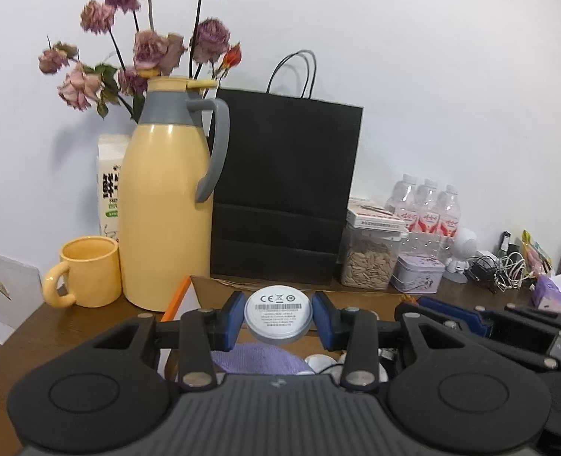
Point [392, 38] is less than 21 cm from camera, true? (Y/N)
N
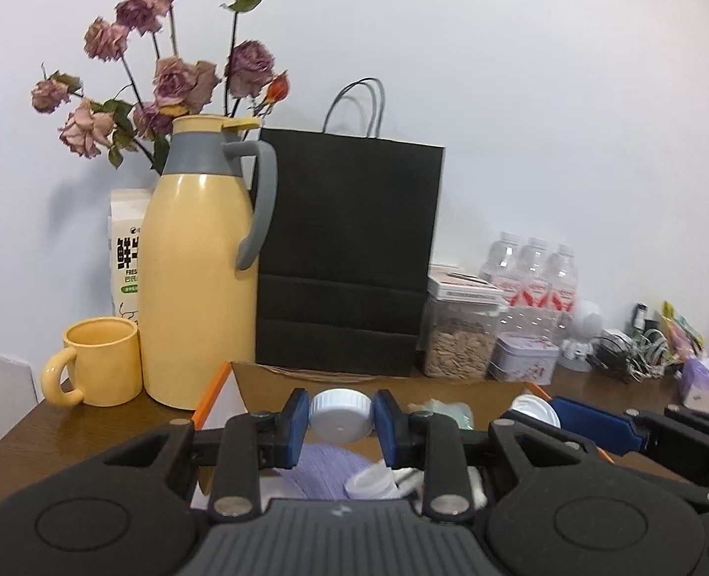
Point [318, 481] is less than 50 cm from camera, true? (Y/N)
Y
